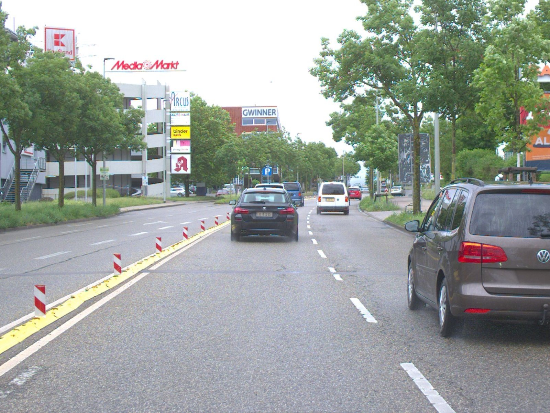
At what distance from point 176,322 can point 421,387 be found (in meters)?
4.51

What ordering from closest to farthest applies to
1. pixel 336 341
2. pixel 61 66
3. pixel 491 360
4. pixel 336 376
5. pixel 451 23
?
pixel 336 376
pixel 491 360
pixel 336 341
pixel 451 23
pixel 61 66

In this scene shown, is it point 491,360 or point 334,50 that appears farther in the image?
point 334,50

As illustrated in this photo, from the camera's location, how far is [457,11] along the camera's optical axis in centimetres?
3492

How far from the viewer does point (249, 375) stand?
364 inches

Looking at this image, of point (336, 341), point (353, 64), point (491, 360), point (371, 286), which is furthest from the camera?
point (353, 64)

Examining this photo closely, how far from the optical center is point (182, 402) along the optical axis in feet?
27.3

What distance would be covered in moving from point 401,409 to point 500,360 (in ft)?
8.29

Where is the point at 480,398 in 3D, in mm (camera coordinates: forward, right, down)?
(8482, 1479, 1372)

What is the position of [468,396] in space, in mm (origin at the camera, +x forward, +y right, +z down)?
(8470, 1391, 1353)

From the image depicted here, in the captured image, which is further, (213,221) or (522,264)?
(213,221)

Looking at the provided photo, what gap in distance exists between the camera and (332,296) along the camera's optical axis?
52.6ft

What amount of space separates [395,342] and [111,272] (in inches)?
374

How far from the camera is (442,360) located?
10.2 metres

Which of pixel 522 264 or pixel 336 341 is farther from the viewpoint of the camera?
pixel 336 341

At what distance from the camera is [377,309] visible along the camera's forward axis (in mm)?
14413

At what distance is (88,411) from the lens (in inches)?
311

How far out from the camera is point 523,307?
10706mm

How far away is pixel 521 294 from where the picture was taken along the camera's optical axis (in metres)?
10.8

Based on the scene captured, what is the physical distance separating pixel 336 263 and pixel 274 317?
362 inches

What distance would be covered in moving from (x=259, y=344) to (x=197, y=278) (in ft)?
25.3

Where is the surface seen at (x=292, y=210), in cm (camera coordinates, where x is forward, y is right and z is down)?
(3089, 47, 11)

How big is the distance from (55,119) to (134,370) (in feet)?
164
